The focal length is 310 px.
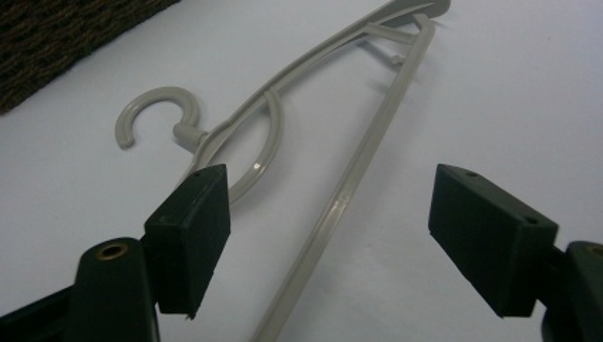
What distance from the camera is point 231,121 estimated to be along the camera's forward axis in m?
0.225

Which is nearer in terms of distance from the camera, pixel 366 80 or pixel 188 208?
pixel 188 208

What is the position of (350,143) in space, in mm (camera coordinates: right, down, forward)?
(35, -19, 219)

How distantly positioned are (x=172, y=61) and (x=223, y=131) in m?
0.095

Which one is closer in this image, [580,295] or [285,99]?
[580,295]

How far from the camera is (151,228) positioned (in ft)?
0.219

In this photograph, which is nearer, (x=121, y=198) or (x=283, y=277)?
(x=283, y=277)

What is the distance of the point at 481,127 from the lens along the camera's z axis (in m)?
0.219

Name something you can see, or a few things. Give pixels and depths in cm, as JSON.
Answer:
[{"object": "basket", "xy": [64, 43], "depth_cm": 25.2}, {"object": "hook", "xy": [162, 94], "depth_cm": 24.6}]

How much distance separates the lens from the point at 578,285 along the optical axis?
5.9 centimetres

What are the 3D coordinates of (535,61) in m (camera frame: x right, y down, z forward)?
(0.188, -0.087, 0.246)

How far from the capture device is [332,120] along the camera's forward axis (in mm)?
229

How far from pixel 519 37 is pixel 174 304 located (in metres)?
0.318

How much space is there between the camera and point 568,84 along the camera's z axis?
0.234 meters

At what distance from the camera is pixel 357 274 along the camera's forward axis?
179 millimetres

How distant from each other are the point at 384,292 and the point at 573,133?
0.177 m

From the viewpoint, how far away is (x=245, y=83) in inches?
9.83

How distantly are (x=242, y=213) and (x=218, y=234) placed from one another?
11.2 centimetres
